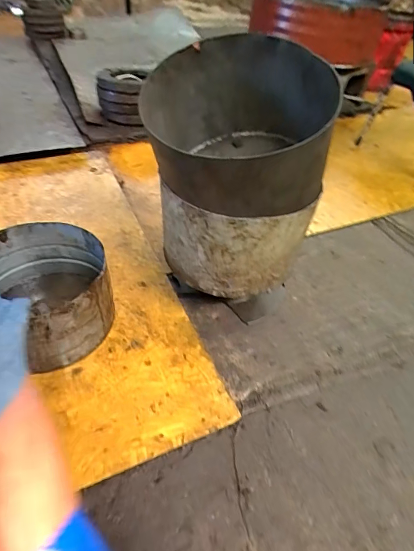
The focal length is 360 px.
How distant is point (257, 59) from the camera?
623mm

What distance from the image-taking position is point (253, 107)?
691mm

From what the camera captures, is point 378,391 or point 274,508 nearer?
point 274,508

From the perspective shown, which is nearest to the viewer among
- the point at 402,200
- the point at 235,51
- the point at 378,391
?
the point at 235,51

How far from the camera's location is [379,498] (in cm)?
54.2

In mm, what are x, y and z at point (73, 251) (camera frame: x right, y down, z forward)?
(-290, -52, 785)

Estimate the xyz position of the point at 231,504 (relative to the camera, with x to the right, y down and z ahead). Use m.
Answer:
(0.036, 0.333, 0.525)

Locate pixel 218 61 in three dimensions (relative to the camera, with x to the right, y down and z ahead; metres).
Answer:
(0.020, -0.362, 0.611)

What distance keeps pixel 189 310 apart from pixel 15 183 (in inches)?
28.84

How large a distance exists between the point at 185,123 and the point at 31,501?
0.627m

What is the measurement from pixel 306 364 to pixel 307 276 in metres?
0.257

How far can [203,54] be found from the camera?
23.16 inches

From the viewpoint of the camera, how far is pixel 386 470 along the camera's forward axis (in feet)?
1.879

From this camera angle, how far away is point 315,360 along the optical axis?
70.9 cm

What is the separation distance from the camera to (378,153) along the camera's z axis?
57.31 inches

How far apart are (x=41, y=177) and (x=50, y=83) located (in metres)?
0.878

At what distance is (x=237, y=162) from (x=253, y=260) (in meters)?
0.201

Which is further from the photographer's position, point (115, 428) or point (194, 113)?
point (194, 113)

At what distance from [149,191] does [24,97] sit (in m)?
0.886

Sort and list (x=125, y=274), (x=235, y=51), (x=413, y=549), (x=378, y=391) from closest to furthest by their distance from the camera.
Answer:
1. (x=413, y=549)
2. (x=235, y=51)
3. (x=378, y=391)
4. (x=125, y=274)

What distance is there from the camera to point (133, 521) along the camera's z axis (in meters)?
0.504

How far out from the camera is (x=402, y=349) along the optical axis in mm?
745

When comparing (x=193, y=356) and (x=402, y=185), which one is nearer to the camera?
(x=193, y=356)
